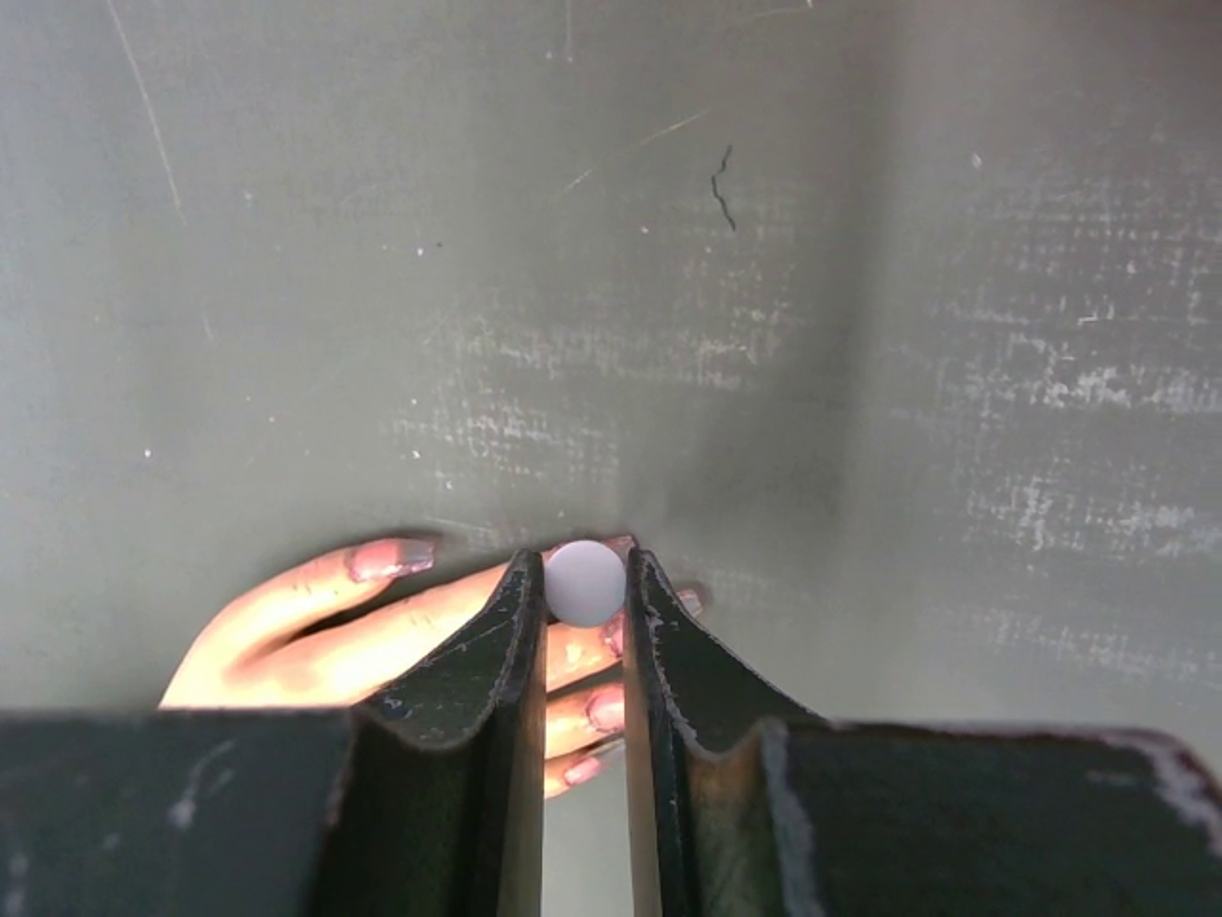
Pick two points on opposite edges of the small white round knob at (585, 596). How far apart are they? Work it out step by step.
Real size ≈ 1.6 cm
Edges: (585, 541), (585, 627)
Apparent size = 627 − 541 = 86 px
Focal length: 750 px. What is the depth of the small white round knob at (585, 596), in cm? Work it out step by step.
Depth = focal length × real size / apparent size = 750 × 1.6 / 86 = 14.0 cm
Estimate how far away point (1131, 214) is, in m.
0.130
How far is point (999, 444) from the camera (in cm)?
14.8
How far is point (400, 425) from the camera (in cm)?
20.0
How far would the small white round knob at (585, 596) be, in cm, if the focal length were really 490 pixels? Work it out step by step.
Depth = focal length × real size / apparent size = 490 × 1.6 / 86 = 9.1 cm
